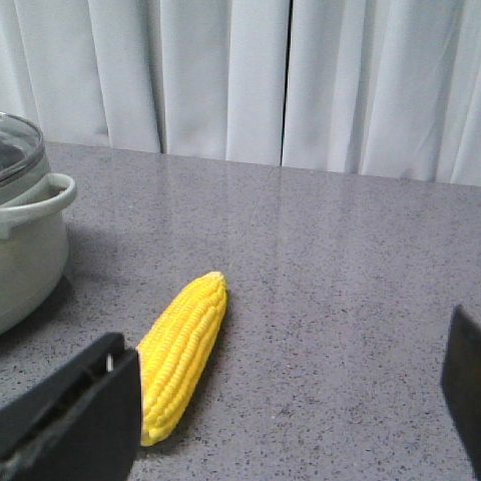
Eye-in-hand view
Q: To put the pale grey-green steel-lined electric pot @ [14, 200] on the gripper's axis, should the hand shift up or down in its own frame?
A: down
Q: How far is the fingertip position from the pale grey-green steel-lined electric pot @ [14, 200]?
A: 32.0 centimeters
